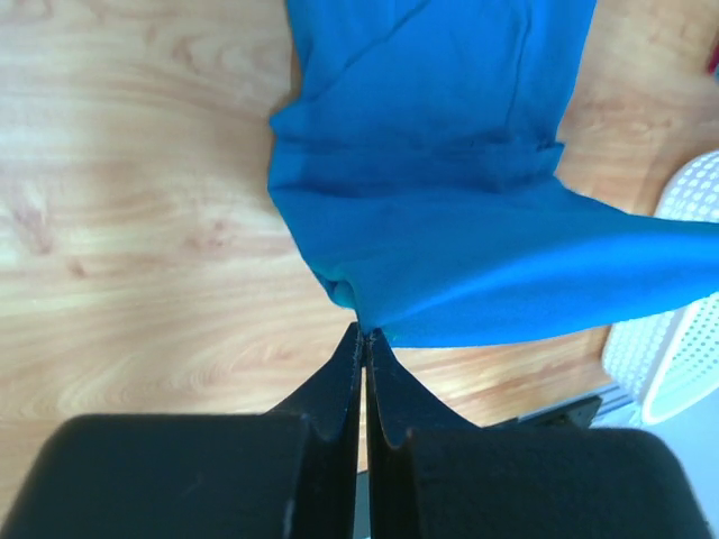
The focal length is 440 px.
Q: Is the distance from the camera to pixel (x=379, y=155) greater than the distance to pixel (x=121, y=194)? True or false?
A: true
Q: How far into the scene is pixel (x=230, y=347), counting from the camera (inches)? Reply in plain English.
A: In this image, the depth of pixel (x=230, y=347) is roughly 12.1 inches.
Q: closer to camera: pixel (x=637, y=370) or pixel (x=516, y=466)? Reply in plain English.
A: Of pixel (x=637, y=370) and pixel (x=516, y=466), nearest the camera position is pixel (x=516, y=466).
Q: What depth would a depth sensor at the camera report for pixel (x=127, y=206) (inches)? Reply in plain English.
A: The distance from the camera to pixel (x=127, y=206) comes out to 9.1 inches.
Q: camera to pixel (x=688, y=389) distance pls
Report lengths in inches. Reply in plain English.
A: The camera sees pixel (x=688, y=389) at a depth of 24.0 inches.
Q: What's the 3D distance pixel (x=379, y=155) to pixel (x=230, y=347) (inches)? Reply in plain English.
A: distance from pixel (x=379, y=155) to pixel (x=230, y=347) is roughly 6.5 inches
